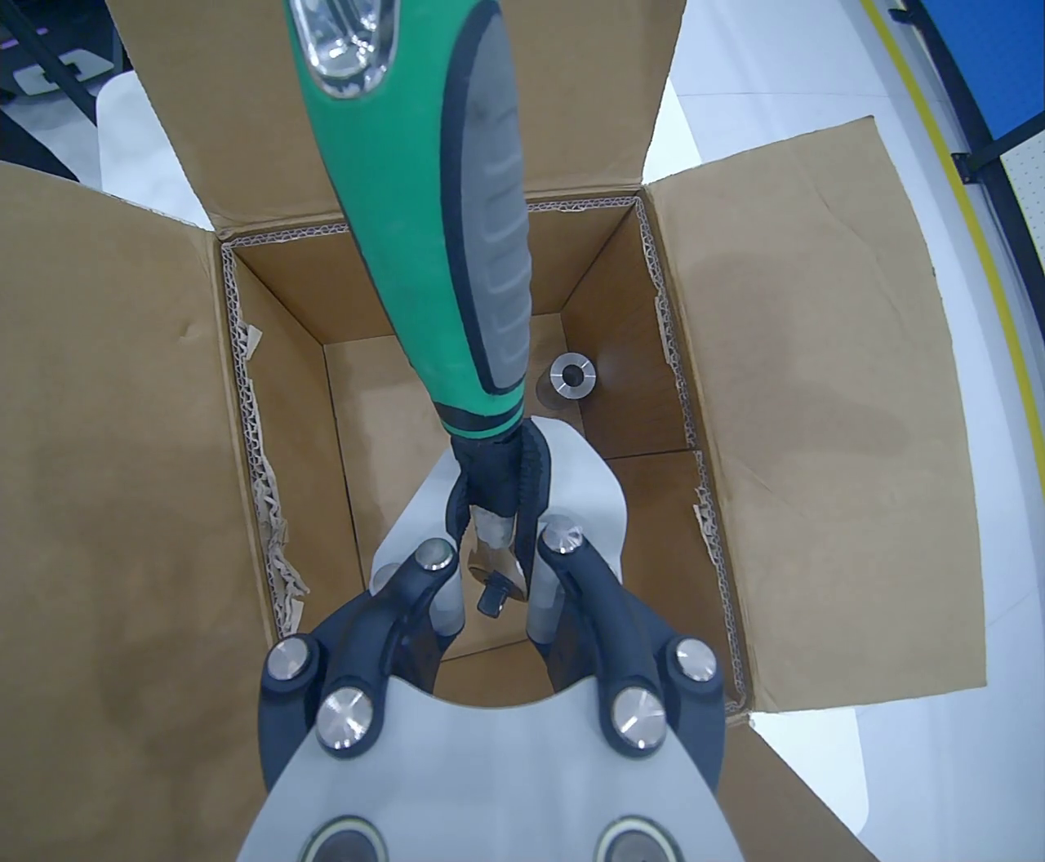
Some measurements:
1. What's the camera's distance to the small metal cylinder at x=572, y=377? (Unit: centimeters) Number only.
33.6
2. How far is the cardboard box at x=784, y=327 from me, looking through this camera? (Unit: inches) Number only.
7.9
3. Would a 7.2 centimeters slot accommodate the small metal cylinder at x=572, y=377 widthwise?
yes
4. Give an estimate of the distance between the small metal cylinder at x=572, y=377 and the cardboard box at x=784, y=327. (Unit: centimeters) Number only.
16.5
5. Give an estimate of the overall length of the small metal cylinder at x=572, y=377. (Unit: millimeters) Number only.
58
